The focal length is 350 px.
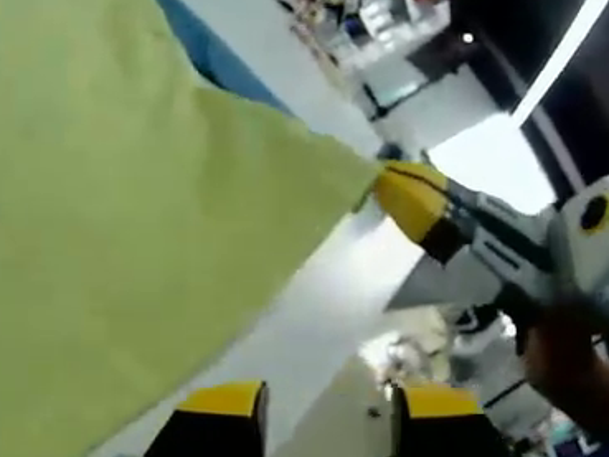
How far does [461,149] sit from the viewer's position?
15.863 ft

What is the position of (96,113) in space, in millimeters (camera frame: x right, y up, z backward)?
(-109, 59, -152)

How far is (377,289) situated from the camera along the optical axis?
436mm

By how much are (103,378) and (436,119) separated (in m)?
5.64

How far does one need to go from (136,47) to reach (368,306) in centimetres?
33.4

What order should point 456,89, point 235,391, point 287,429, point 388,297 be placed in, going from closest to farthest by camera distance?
point 235,391 < point 287,429 < point 388,297 < point 456,89

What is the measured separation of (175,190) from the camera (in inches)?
7.17

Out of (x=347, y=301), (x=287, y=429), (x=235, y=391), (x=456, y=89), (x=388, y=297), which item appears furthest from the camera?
(x=456, y=89)

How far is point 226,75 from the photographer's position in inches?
13.91

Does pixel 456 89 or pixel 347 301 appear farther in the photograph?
pixel 456 89

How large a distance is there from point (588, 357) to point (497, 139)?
5.34m

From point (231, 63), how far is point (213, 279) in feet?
1.02

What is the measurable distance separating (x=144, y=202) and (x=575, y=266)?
0.771ft

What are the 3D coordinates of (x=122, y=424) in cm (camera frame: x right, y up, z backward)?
(-6.7, -7.0, -10.0)

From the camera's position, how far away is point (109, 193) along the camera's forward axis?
0.14 meters

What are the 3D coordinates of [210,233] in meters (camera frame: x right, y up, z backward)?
(-0.051, -0.003, -0.185)

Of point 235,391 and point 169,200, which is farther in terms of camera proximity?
point 169,200

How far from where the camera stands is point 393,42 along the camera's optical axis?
4255 mm

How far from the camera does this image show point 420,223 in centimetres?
19.4

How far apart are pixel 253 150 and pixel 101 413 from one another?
16.5 cm

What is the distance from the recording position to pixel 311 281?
0.29m

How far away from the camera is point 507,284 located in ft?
0.56

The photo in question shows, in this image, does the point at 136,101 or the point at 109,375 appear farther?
the point at 136,101
